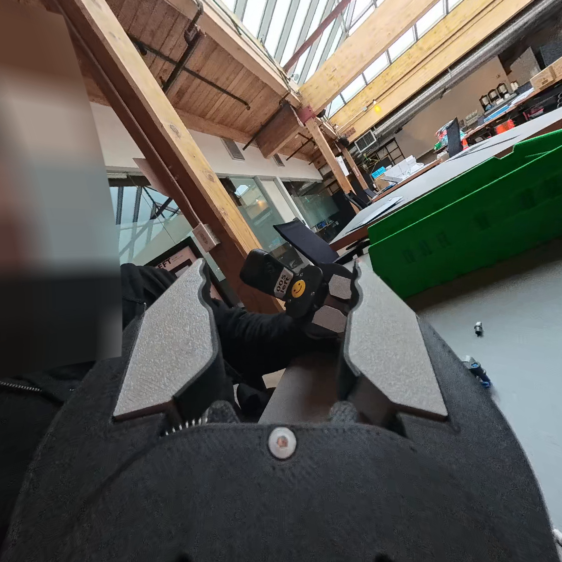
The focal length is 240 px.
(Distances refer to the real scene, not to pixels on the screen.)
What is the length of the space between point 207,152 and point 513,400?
4.311 m

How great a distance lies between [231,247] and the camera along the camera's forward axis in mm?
1070

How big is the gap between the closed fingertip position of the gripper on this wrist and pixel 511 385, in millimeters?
192

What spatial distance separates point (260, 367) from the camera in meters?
0.473

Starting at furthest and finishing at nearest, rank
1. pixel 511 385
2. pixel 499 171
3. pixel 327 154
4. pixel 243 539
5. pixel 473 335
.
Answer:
pixel 327 154 → pixel 499 171 → pixel 473 335 → pixel 511 385 → pixel 243 539

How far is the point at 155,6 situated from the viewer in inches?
87.12

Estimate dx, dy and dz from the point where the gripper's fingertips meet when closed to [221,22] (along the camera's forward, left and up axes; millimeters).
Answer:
(2417, 649, 2804)

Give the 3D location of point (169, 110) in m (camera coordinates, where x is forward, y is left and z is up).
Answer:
(1.084, 0.513, 0.783)

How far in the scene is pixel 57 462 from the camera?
0.050 m

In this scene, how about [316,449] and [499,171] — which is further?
[499,171]

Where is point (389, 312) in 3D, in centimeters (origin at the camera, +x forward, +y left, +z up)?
(9.1, -4.2, -1.2)

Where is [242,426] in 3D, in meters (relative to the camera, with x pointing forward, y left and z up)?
(0.052, 0.009, -0.032)

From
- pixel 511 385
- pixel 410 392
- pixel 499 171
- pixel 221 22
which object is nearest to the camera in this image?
pixel 410 392

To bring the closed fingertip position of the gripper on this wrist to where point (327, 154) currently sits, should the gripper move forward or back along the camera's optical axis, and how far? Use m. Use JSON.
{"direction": "forward", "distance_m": 4.757}

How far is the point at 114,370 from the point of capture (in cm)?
6.9

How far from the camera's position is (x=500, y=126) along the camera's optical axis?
3577 millimetres

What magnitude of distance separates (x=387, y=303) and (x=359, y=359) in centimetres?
3.4

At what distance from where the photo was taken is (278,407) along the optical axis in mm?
309

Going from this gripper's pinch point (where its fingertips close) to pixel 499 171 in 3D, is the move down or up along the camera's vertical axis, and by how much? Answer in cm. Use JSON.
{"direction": "up", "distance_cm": 18.3}

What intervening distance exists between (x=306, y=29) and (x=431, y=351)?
20.213ft

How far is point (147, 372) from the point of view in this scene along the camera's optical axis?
6.8 cm

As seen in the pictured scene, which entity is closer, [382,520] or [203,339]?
[382,520]

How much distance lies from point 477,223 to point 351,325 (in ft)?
1.074

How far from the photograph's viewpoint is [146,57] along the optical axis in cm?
254.3

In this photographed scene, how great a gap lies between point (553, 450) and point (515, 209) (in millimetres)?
275

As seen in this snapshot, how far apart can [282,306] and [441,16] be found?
7.612 m
